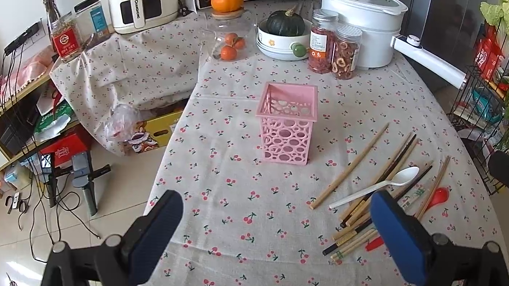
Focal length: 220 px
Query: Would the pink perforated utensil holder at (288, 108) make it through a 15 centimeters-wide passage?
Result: yes
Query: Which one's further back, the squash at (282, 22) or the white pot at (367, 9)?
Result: squash
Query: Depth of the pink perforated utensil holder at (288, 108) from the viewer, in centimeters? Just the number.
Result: 34.8
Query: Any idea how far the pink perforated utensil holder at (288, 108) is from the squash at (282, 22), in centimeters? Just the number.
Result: 28.3
